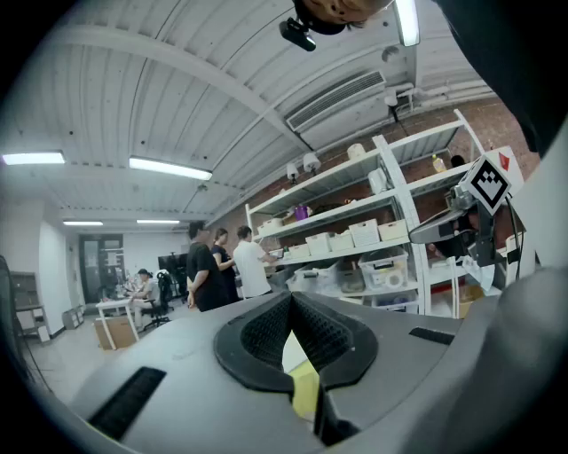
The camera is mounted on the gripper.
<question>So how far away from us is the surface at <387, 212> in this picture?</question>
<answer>155 centimetres</answer>
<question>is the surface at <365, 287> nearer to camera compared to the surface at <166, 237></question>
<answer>yes</answer>
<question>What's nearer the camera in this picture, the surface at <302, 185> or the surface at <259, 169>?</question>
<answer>the surface at <302, 185></answer>
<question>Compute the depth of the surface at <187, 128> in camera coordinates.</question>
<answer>131 centimetres</answer>
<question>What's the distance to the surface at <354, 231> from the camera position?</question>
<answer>120 centimetres</answer>
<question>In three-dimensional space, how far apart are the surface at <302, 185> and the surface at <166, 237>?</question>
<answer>570 centimetres</answer>
